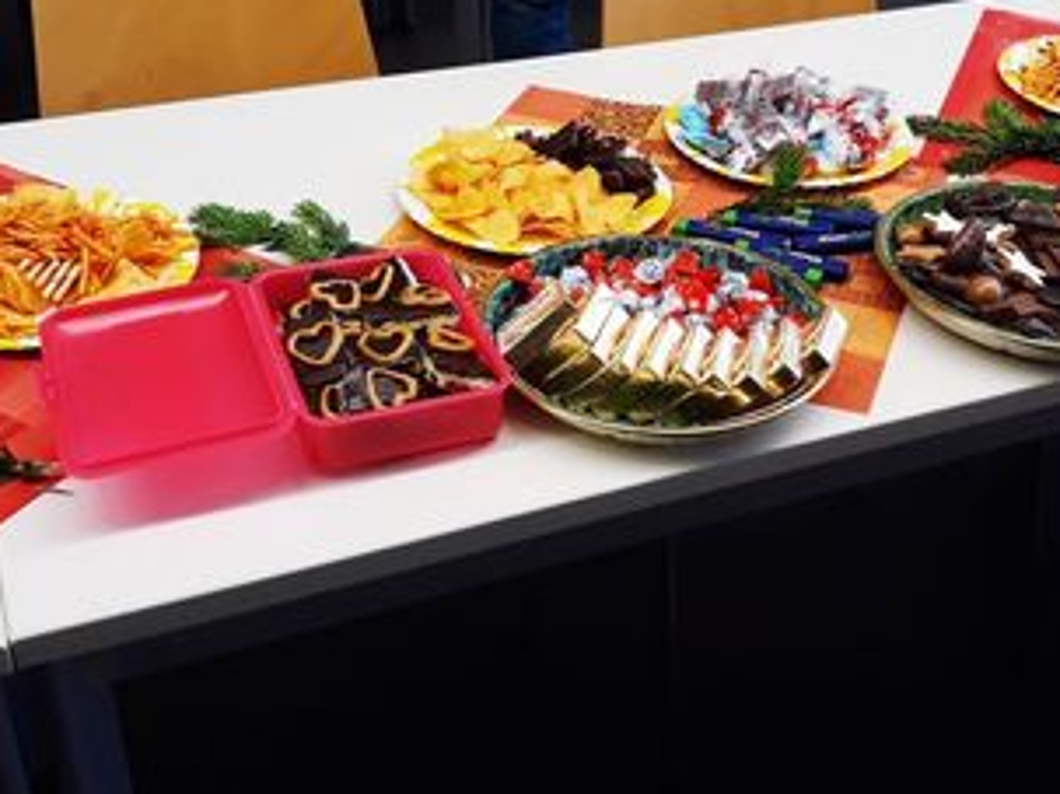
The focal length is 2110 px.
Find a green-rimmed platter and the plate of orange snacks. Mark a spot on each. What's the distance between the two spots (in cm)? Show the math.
Green-rimmed platter: pixel (662, 410), depth ≈ 149.8 cm
Plate of orange snacks: pixel (26, 264), depth ≈ 160.1 cm
Offset across the image ≈ 49.3 cm
Depth offset = 160.1 − 149.8 = 10.3 cm
Distance = √(offset across the image² + depth offset²) = √(49.3² + 10.3²) = 50.4 cm
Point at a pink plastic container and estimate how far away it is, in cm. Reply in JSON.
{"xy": [236, 379], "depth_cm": 149.1}
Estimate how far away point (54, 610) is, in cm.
134.6
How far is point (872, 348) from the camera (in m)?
1.630
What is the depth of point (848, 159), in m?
1.864
